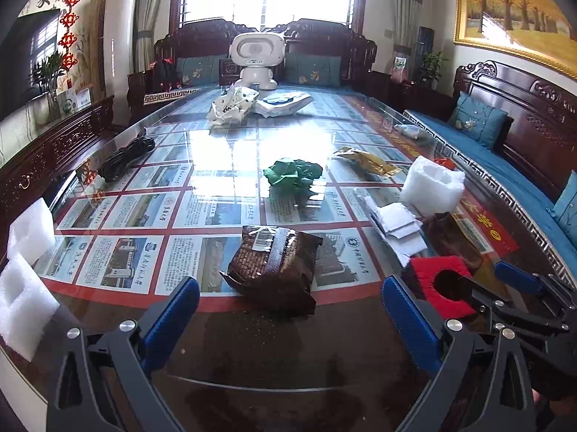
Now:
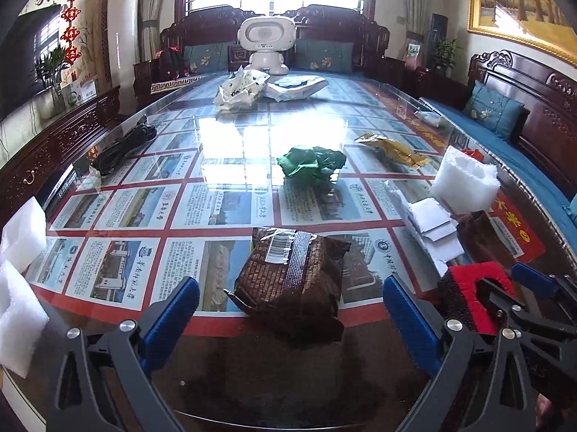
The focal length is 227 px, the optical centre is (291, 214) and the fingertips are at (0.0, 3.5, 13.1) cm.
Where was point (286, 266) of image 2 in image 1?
[268, 253]
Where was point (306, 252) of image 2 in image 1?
[284, 242]
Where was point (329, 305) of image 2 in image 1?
[302, 283]
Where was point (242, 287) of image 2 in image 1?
[234, 268]
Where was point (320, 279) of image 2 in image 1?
[295, 262]
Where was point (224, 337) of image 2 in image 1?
[218, 312]
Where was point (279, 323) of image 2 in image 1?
[264, 298]
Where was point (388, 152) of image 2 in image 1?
[363, 163]
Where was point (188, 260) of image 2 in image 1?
[188, 253]
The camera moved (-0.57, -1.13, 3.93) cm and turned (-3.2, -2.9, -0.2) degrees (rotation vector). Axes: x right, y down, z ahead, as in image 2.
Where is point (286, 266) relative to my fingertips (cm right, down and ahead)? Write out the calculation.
In image 1: (268, 253)
Lens distortion: small
Corrected for the turn = (268, 253) rotated by (3.2, 2.9, 0.2) degrees = (280, 240)
Shift in y = 240 - 266 = -26 px
Pixels from centre = 240 - 214 = 26 px
Depth = (focal length × move down - pixels from centre × move ahead) / shift = (227 × (-1.13) - 26 × 3.93) / (-26) = (-256.51 - 102.18) / (-26) = -358.69 / (-26) = 13.8 cm
Right of the camera = (x - centre x) × depth / focal length = (286 - 291) × 13.8 / 227 = -0.3 cm
Down from the camera = (y - centre y) × depth / focal length = (266 - 214) × 13.8 / 227 = 3.2 cm
From the fingertips = (right, down, depth) - fingertips = (-0.3, 3.2, 13.8) - (0.0, 3.5, 13.1) = (-0.3, -0.3, 0.7) cm
Would the fingertips close on that exact spot? maybe
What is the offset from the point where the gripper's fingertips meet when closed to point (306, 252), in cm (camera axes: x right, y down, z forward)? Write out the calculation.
In image 1: (284, 242)
Lens distortion: small
Corrected for the turn = (284, 242) rotated by (3.2, 2.9, 0.2) degrees = (295, 229)
Shift in y = 229 - 252 = -23 px
Pixels from centre = 229 - 214 = 15 px
Depth = (focal length × move down - pixels from centre × move ahead) / shift = (227 × (-1.13) - 15 × 3.93) / (-23) = (-256.51 - 58.95) / (-23) = -315.46 / (-23) = 13.7 cm
Right of the camera = (x - centre x) × depth / focal length = (306 - 291) × 13.7 / 227 = 0.9 cm
Down from the camera = (y - centre y) × depth / focal length = (252 - 214) × 13.7 / 227 = 2.3 cm
From the fingertips = (right, down, depth) - fingertips = (0.9, 2.3, 13.7) - (0.0, 3.5, 13.1) = (0.9, -1.2, 0.6) cm
Would the fingertips close on that exact spot? maybe
